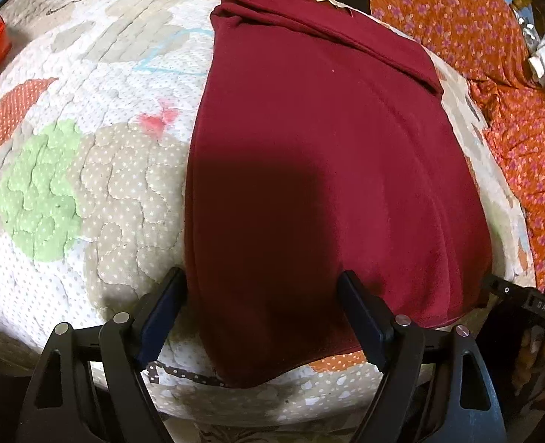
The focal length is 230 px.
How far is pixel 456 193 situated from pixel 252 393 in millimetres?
286

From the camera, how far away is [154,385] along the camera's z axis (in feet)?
0.322

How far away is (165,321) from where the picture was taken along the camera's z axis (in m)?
0.082

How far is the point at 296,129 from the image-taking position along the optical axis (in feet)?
0.486

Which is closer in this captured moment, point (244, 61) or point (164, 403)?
point (164, 403)

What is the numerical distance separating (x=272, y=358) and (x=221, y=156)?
109 millimetres

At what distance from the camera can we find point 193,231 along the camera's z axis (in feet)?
0.346

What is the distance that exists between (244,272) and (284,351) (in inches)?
1.71

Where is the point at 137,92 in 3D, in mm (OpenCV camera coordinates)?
(-101, -98, 133)

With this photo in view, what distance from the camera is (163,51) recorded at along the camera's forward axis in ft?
0.507

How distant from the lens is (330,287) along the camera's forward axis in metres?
0.117

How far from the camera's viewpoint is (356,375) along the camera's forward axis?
0.140m

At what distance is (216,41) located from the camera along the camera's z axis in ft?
0.555

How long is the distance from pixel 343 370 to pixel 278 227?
0.118 metres

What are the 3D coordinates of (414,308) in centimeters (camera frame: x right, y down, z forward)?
(9.2, 5.6, 12.0)

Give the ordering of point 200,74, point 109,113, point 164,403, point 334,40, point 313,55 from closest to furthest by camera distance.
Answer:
point 164,403, point 109,113, point 200,74, point 313,55, point 334,40

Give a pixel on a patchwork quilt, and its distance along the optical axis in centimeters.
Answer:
(77, 181), 10.0 centimeters

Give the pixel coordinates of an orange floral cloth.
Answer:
(489, 65)

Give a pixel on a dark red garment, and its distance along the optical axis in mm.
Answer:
(321, 166), 143 mm

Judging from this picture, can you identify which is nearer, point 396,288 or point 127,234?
point 127,234
